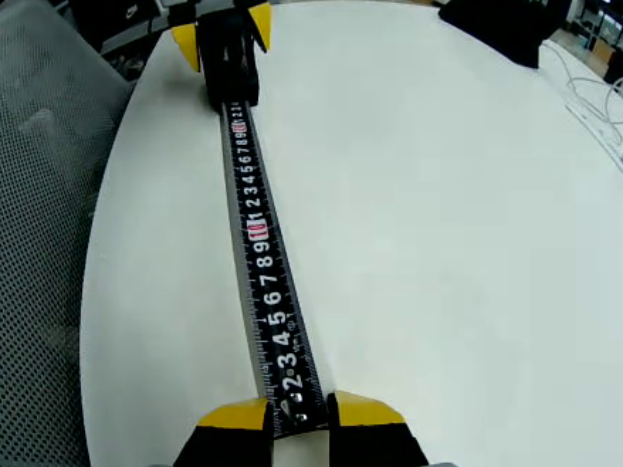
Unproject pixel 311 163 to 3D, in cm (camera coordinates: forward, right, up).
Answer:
(20.7, 0.0, 4.9)

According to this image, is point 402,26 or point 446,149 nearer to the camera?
point 446,149

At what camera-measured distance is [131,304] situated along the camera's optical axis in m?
0.149

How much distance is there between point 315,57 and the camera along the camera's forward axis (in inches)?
12.36

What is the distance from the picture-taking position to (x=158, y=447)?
0.106m

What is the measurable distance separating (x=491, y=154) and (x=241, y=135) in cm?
20.7

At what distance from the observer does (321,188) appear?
19.5 centimetres

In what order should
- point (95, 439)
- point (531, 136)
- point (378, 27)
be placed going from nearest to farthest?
point (95, 439), point (531, 136), point (378, 27)

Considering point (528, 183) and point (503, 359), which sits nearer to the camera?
point (503, 359)

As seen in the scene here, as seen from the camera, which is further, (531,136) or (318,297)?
(531,136)

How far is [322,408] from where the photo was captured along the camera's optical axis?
0.358 feet

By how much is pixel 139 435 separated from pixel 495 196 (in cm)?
27.3

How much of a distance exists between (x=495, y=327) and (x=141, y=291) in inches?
8.07

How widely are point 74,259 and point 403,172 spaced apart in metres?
0.255

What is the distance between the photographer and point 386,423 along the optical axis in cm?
8.0

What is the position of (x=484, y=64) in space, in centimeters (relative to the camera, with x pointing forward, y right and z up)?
(34.8, 26.2, 25.8)

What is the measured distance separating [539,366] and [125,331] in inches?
9.50

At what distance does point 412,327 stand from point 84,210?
26.3 cm

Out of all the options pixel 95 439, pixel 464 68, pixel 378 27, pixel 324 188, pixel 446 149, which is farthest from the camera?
pixel 378 27

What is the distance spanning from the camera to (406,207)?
0.186 meters

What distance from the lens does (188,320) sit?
0.475 ft

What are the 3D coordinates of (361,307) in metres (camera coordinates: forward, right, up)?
(0.150, 0.026, -0.037)

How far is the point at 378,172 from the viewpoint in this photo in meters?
0.203
